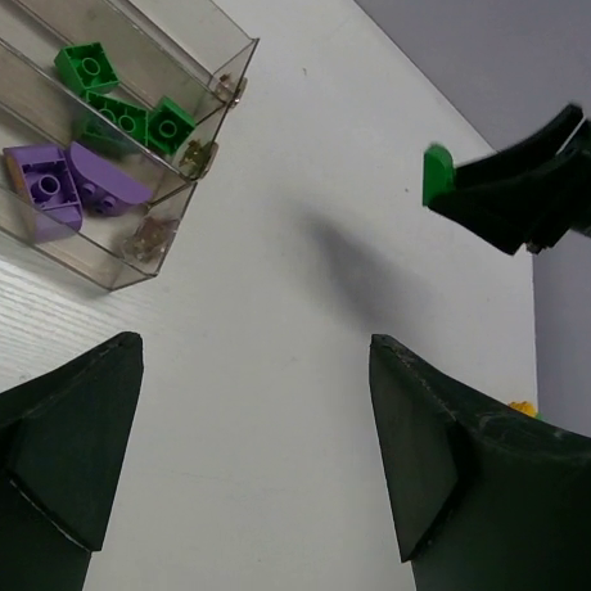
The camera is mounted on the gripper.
Viewing this image upside down (turned, not mirrored), which side of the small green plastic brick at <440, 170> is the small purple plastic lego brick at <37, 167> on, right or left?
A) left
B) right
B
If a curtain were drawn across the photo starting from the left edge, would the small purple plastic lego brick at <37, 167> be hidden before the centre is?
A) no
B) yes
B
